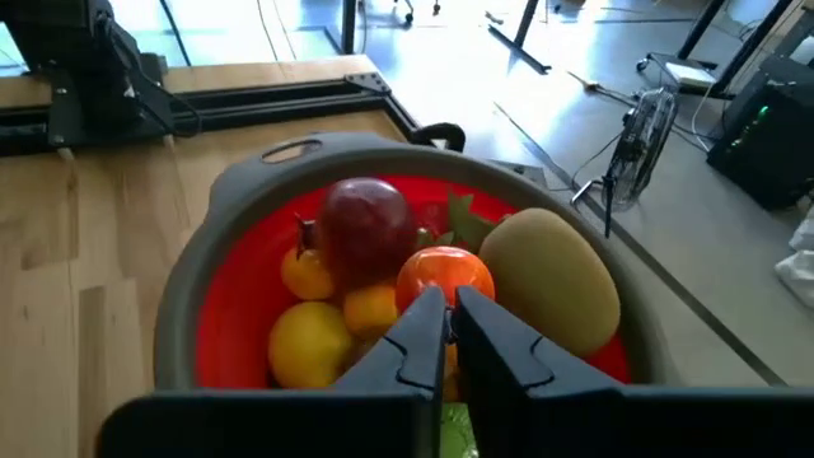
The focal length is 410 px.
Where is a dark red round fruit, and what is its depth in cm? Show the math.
Location: (365, 220)
Edge pixels: (348, 180), (381, 279)
Apparent span = √((381 - 348)² + (279 - 180)²) = 104 px
Physical span ≈ 4.6 cm
Depth = focal length × physical span / apparent span = 410 × 4.6 / 104 = 18.1 cm
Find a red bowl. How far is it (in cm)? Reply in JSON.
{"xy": [247, 299], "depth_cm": 18.5}
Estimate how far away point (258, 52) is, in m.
2.448
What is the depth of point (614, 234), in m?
1.808
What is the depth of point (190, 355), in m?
0.138
